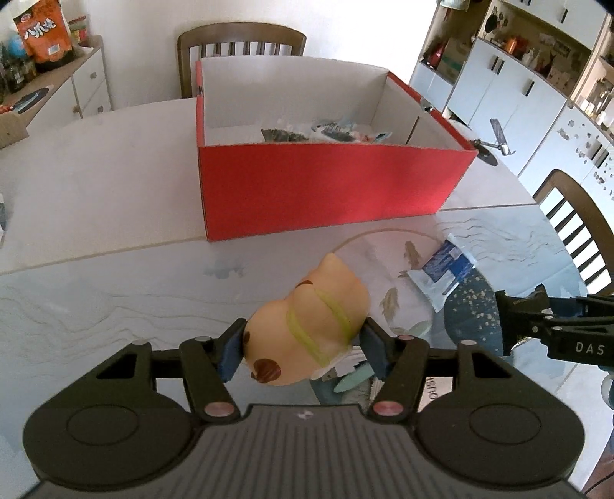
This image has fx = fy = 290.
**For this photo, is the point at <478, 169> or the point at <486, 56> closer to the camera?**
The point at <478, 169>

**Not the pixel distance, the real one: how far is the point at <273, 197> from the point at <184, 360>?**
About 16.9 centimeters

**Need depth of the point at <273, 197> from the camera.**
About 22.8 centimeters

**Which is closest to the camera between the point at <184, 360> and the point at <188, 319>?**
The point at <184, 360>

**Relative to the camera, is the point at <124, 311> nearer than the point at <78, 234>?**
Yep

